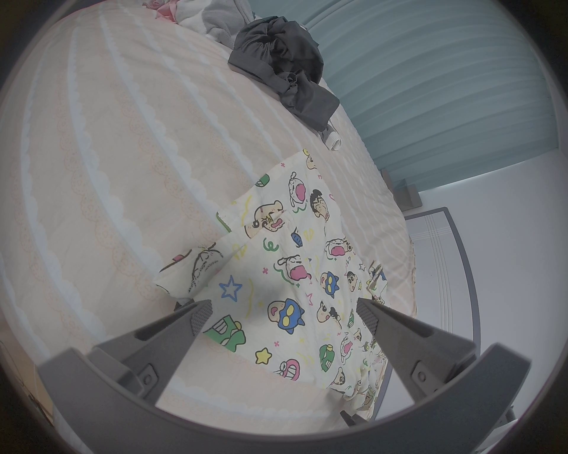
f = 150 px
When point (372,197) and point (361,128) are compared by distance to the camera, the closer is point (372,197).
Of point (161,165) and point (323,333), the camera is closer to point (161,165).
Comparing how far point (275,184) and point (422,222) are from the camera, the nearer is point (275,184).
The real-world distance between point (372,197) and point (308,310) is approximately 23.5 inches.
